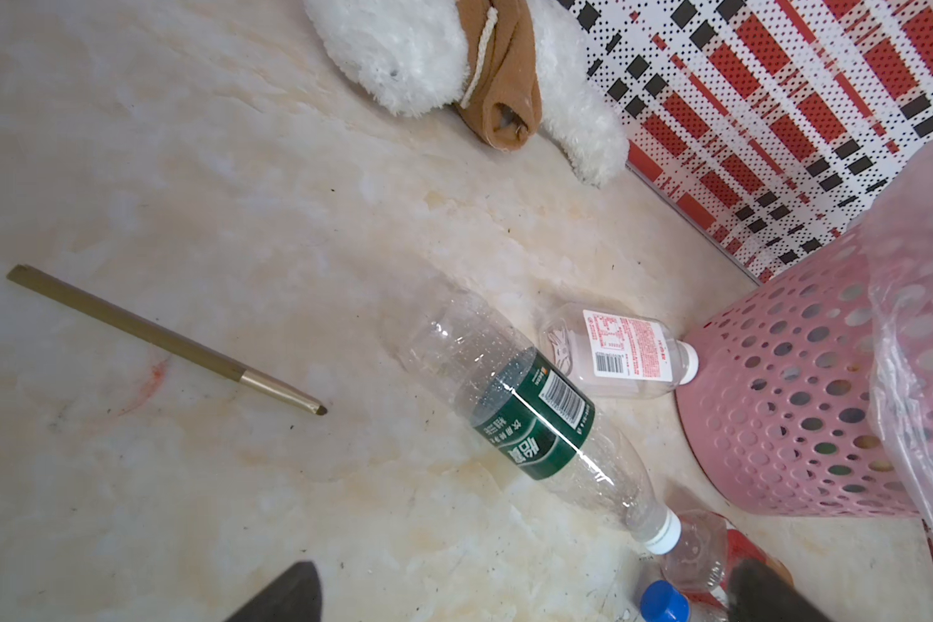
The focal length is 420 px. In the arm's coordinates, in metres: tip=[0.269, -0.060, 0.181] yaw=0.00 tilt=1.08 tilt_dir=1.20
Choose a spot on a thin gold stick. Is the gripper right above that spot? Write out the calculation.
Thin gold stick: pixel (35, 279)
Where the gripper would land: (345, 589)
Error right in the picture ≈ -0.161 m
Error up in the picture ≈ 0.118 m
Picture right, in the arm's axes = (cos(yaw), sin(yaw)) = (cos(0.00), sin(0.00)) = (1.000, 0.000)
Picture up, in the arm's axes = (-sin(yaw), cos(yaw)) = (0.000, 1.000)
Move = error right * picture right + error up * picture up = -0.161 * (1.000, 0.000) + 0.118 * (0.000, 1.000) = (-0.161, 0.118) m
New position = tip + move = (0.269, -0.060) + (-0.161, 0.118) = (0.108, 0.058) m
Length of the move = sqrt((-0.161)^2 + 0.118^2) = 0.200 m
Lined up (within 0.02 m)? 0.200 >= 0.02, so no
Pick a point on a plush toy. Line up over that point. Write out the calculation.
Plush toy: pixel (427, 37)
Where the gripper would land: (345, 589)
Error right in the picture ≈ -0.026 m (as if seen from straight overhead; perspective puts the point's pixel right of the landing spot)
Error up in the picture ≈ 0.307 m
Picture right, in the arm's axes = (cos(yaw), sin(yaw)) = (cos(0.00), sin(0.00)) = (1.000, 0.000)
Picture up, in the arm's axes = (-sin(yaw), cos(yaw)) = (0.000, 1.000)
Move = error right * picture right + error up * picture up = -0.026 * (1.000, 0.000) + 0.307 * (0.000, 1.000) = (-0.026, 0.307) m
New position = tip + move = (0.269, -0.060) + (-0.026, 0.307) = (0.243, 0.247) m
Length of the move = sqrt((-0.026)^2 + 0.307^2) = 0.308 m
Lined up to begin with (within 0.02 m)? 0.308 >= 0.02, so no
